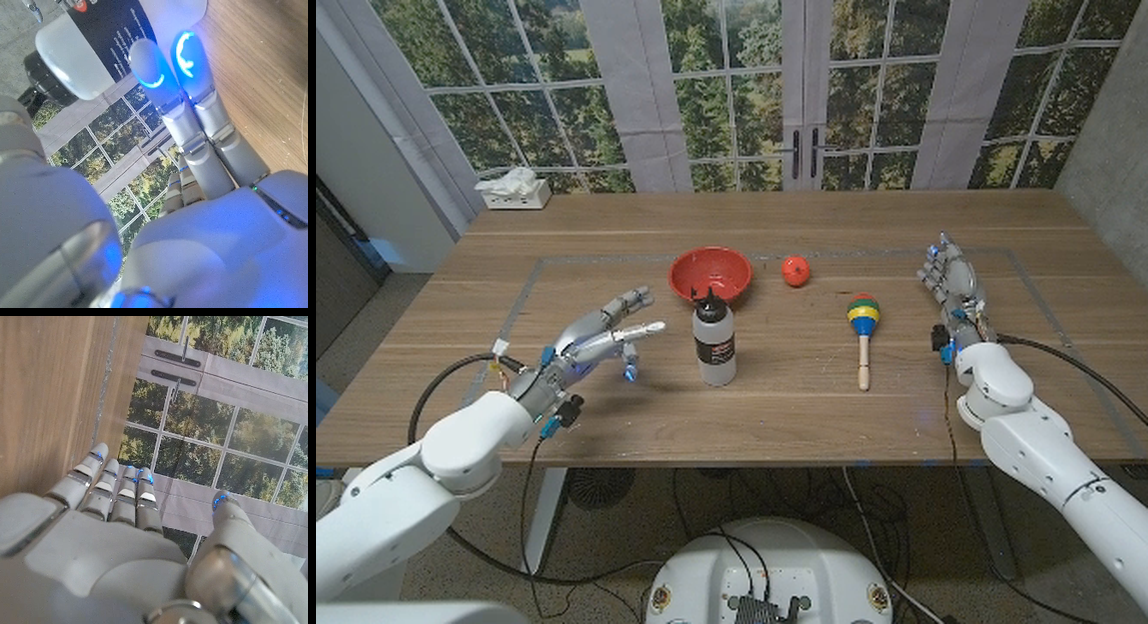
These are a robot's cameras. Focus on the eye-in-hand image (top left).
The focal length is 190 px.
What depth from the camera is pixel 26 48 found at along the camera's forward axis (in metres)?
0.955

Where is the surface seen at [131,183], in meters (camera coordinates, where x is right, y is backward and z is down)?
(-0.076, -0.759, 0.104)

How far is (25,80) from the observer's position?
1.046 m

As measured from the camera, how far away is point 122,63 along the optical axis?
0.573 feet

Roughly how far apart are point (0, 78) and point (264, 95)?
114.8 centimetres

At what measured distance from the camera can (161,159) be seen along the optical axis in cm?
75.3

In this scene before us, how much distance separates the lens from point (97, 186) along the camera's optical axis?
0.798 metres

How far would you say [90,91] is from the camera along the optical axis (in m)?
0.183

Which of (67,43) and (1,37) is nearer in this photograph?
(67,43)

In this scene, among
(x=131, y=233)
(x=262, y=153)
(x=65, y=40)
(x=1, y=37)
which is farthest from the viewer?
(x=1, y=37)

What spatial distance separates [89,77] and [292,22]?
0.155 m

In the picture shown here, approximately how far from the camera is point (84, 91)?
7.09 inches

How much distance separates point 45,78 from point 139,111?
69.2 centimetres

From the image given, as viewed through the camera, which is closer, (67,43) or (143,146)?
(67,43)

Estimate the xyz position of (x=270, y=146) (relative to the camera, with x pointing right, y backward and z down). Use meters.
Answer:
(0.148, -0.221, -0.010)

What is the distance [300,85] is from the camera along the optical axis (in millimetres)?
134

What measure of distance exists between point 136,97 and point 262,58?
76.0cm

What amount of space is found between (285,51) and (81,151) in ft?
2.780

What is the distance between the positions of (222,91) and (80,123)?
2.597 feet

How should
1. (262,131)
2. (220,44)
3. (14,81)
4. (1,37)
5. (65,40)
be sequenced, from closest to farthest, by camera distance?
(65,40) → (220,44) → (262,131) → (1,37) → (14,81)

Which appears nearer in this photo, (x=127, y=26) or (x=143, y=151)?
(x=127, y=26)

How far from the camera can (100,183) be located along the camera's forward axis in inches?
31.51

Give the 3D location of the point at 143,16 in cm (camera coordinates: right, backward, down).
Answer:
(-0.7, -16.6, -10.5)
